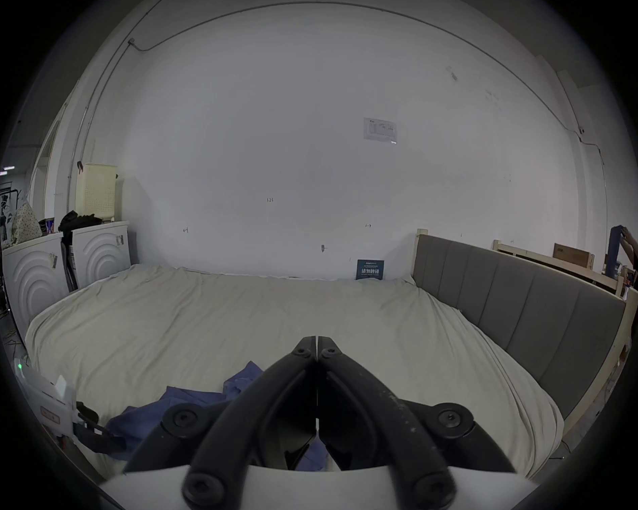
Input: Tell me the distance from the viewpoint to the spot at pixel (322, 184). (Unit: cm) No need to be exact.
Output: 111 cm
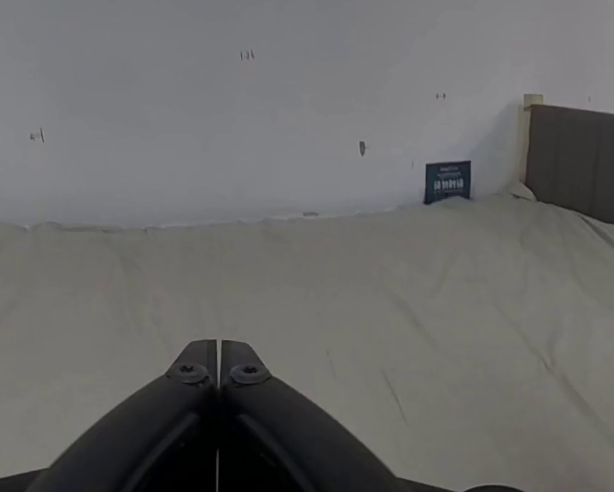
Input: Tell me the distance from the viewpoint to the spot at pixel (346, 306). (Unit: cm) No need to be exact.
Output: 70 cm
